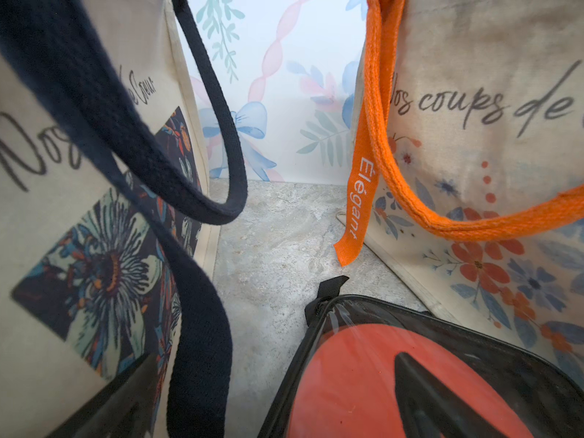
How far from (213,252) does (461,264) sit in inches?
10.20

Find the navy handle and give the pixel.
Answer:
(196, 322)

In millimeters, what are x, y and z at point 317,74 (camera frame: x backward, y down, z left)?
(-408, -221, -40)

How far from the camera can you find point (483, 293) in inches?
8.29

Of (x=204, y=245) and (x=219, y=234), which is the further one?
(x=219, y=234)

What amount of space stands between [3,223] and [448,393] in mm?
127

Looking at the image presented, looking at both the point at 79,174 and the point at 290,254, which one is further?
the point at 290,254

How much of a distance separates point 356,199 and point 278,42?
297 millimetres

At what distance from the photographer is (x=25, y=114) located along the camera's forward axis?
6.2 cm

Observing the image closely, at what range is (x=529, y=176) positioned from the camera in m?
0.143

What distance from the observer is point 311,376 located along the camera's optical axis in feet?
0.554

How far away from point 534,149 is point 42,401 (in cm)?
22.8

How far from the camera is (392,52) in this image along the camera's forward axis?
17.1 cm

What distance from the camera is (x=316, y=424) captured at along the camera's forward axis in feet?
0.487

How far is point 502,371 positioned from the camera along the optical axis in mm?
179

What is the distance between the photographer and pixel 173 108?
0.235 meters

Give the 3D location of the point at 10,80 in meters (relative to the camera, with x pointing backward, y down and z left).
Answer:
(-0.058, -0.033, 0.071)

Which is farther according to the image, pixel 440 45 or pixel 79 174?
pixel 440 45
